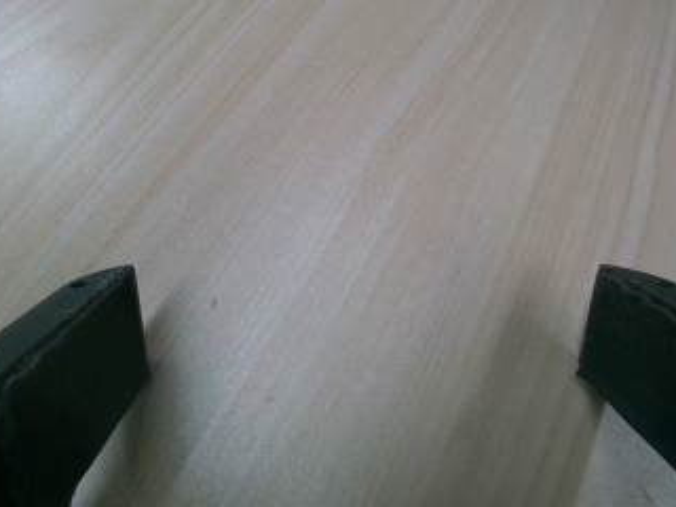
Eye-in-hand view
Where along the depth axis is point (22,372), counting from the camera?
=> Roughly 5 centimetres from the viewpoint.
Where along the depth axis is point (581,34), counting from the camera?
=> Roughly 15 centimetres from the viewpoint.
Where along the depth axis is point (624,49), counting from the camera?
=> Roughly 14 centimetres from the viewpoint.
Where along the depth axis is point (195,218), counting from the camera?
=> Roughly 11 centimetres from the viewpoint.
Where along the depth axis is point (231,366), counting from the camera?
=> Roughly 10 centimetres from the viewpoint.
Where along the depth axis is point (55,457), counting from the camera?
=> Roughly 6 centimetres from the viewpoint.
